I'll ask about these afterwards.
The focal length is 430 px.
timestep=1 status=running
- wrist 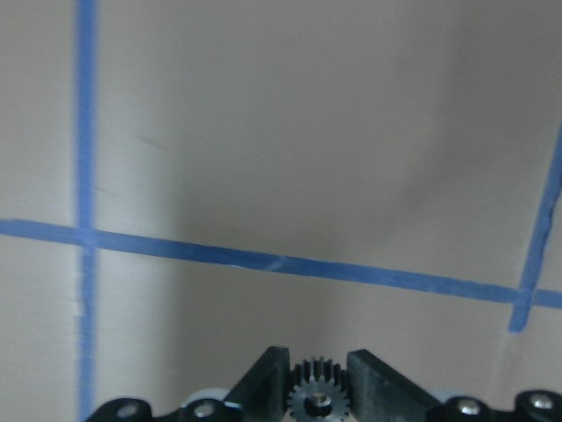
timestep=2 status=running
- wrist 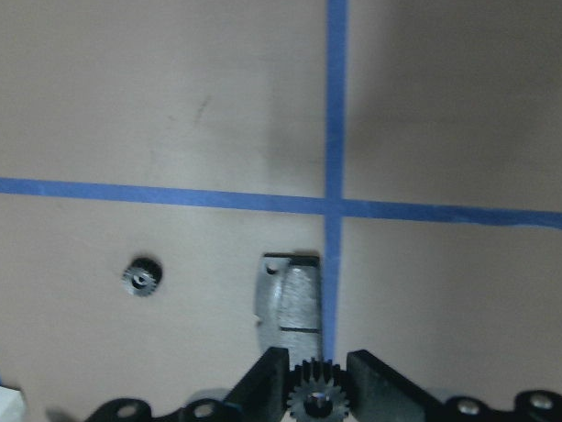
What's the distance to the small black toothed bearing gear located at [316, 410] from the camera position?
10.9 centimeters.

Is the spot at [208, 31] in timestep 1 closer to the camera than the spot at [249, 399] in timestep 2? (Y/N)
N.

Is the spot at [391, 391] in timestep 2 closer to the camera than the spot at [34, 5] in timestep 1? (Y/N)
Y.

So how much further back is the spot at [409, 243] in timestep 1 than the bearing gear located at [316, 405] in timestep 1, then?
11.9 centimeters.

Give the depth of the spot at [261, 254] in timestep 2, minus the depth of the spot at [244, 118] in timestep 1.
3.4 centimeters.

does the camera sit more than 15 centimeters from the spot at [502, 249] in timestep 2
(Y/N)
Y.

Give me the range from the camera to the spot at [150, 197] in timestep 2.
24.6 centimeters.

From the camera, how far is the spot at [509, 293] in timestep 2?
24.4 centimeters.

